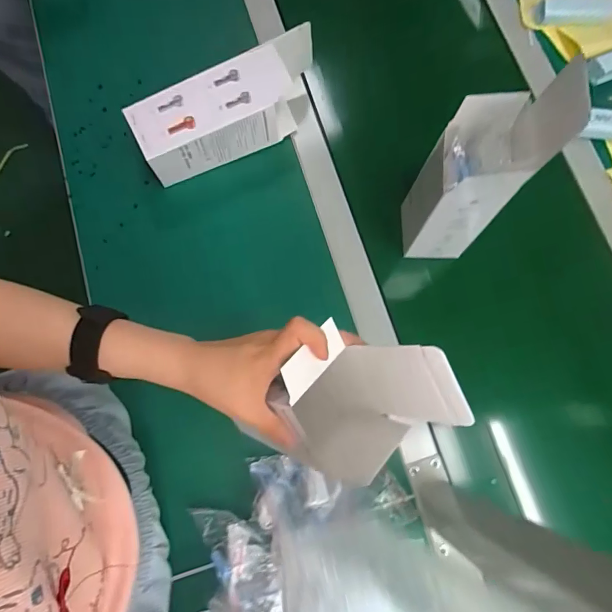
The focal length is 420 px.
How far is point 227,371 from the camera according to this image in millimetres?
321

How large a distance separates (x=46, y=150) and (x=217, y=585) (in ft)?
5.002

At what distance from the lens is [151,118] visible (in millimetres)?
488

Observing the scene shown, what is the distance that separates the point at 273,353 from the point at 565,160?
0.523m

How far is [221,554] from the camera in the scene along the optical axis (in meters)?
0.439

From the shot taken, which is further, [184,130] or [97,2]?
[97,2]

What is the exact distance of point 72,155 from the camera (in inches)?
22.01

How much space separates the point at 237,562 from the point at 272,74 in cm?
52.6

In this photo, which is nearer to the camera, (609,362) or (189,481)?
(189,481)

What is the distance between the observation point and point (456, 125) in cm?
39.7

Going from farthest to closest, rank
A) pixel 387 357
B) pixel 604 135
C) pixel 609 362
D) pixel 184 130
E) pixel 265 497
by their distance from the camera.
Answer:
pixel 609 362 → pixel 604 135 → pixel 184 130 → pixel 265 497 → pixel 387 357

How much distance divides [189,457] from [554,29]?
0.768 m

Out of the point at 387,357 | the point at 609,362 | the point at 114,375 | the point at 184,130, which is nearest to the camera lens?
the point at 387,357

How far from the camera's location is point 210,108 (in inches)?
19.49

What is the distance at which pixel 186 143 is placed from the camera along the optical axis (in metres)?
0.491

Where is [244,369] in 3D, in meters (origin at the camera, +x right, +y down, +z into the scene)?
(-0.046, 0.048, 0.317)

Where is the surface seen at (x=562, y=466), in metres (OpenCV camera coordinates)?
(0.424, 0.265, 0.701)

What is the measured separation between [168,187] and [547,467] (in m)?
0.745

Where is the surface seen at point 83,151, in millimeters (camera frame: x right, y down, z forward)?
(-296, -205, 563)

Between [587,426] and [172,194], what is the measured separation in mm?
721

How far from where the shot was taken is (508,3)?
2.132 ft

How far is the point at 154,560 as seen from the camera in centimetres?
39.8

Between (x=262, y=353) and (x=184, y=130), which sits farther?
(x=184, y=130)
